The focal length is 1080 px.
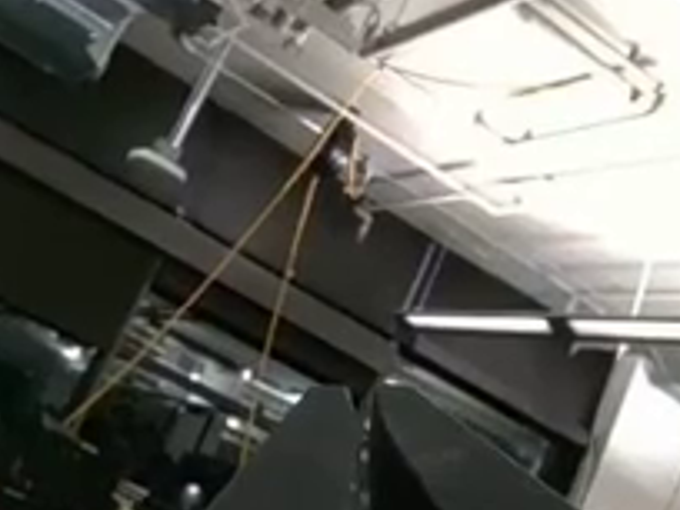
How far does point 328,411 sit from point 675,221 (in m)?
4.102

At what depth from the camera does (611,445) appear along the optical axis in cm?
489.4

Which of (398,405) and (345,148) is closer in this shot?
(398,405)

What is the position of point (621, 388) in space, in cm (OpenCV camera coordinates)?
(124.6, 59.3, 495.4)

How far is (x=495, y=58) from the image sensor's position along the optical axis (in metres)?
3.809

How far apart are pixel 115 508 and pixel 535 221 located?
212.9cm

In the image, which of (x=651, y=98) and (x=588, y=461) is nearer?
(x=651, y=98)

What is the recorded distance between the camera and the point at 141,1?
3.945 metres

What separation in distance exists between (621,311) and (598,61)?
143.1cm

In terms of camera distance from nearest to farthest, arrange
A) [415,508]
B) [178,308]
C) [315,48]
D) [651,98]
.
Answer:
1. [415,508]
2. [651,98]
3. [315,48]
4. [178,308]

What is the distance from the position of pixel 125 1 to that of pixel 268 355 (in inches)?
68.48

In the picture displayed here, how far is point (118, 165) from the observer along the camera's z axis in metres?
4.782

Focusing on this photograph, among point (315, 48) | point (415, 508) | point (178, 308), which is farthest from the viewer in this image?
point (178, 308)

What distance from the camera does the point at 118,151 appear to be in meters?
4.790

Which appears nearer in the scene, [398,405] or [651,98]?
[398,405]

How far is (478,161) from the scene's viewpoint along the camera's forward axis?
4.340 m

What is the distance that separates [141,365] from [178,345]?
0.184 m

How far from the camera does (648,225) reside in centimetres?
412.4

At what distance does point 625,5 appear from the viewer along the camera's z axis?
3.280 metres

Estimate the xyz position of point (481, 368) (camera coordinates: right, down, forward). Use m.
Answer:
(0.640, 0.518, 5.066)

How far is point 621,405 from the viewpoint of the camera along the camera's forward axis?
493.7 cm

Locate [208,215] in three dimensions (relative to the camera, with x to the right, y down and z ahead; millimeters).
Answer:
(-596, -180, 4907)

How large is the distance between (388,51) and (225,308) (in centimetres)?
147.7
